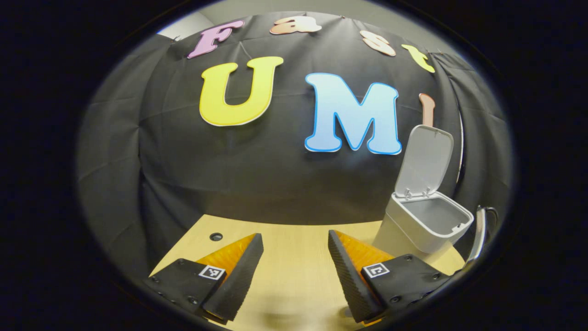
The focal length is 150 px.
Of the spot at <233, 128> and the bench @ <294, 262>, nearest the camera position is the bench @ <294, 262>.
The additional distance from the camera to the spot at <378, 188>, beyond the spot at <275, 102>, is 3.1 inches.
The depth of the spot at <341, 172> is 20.1 inches.
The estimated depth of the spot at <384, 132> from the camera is 18.3 inches.
